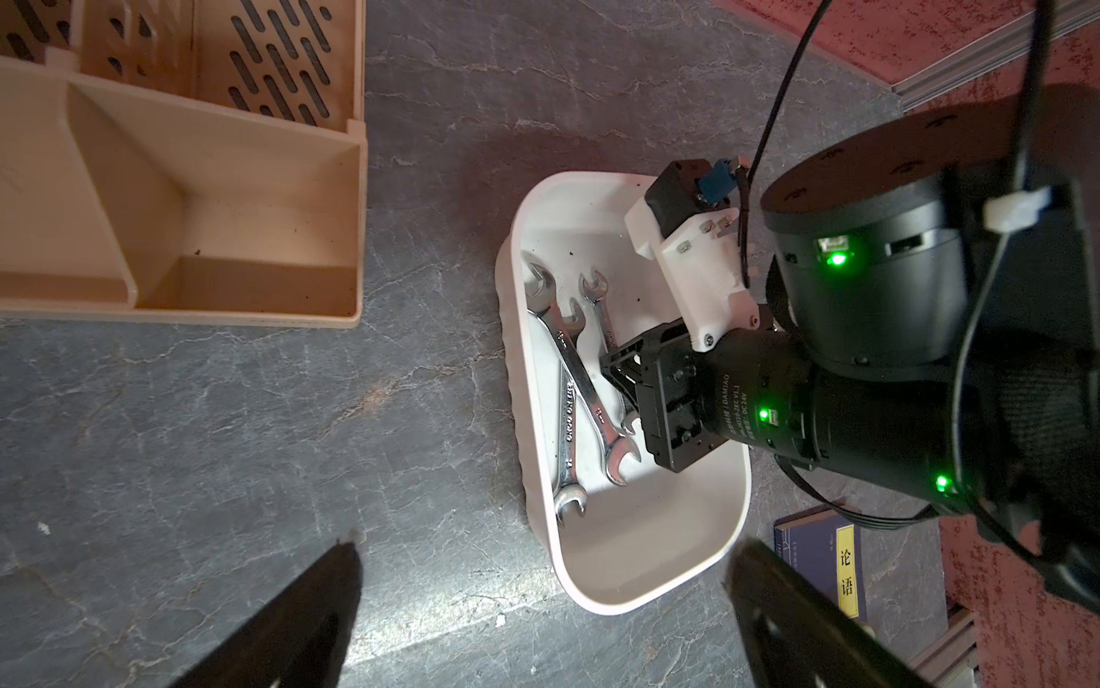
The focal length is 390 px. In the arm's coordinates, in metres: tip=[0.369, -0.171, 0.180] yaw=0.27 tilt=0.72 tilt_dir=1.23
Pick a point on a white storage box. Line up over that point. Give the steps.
White storage box: pixel (655, 528)
Where the gripper would land: (427, 451)
Gap right in the image: about 0.164 m
Gap up in the image: about -0.062 m
Image right, in the arm's axes = (cos(yaw), sin(yaw)) = (cos(0.27), sin(0.27)) = (0.964, 0.267)
Image up, in the arm's axes = (-sin(yaw), cos(yaw)) = (-0.267, 0.964)
Move = gap right * image right + gap up * image up = 0.164 * (0.964, 0.267) + (-0.062) * (-0.267, 0.964) = (0.175, -0.016) m
Target = tip + move = (0.369, -0.171) + (0.175, -0.016) = (0.544, -0.187) m
Length of the move = sqrt(0.175^2 + (-0.016)^2) = 0.176 m
Lined up to begin with (within 0.02 m)? 0.176 >= 0.02, so no
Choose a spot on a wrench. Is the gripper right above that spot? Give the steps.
Wrench: pixel (616, 445)
Where the gripper would land: (427, 451)
Gap right in the image: about 0.143 m
Gap up in the image: about -0.005 m
Image right, in the arm's axes = (cos(yaw), sin(yaw)) = (cos(0.27), sin(0.27)) = (0.964, 0.267)
Image up, in the arm's axes = (-sin(yaw), cos(yaw)) = (-0.267, 0.964)
Move = gap right * image right + gap up * image up = 0.143 * (0.964, 0.267) + (-0.005) * (-0.267, 0.964) = (0.139, 0.033) m
Target = tip + move = (0.369, -0.171) + (0.139, 0.033) = (0.508, -0.138) m
Length of the move = sqrt(0.139^2 + 0.033^2) = 0.143 m
Lined up (within 0.02 m)? 0.143 >= 0.02, so no
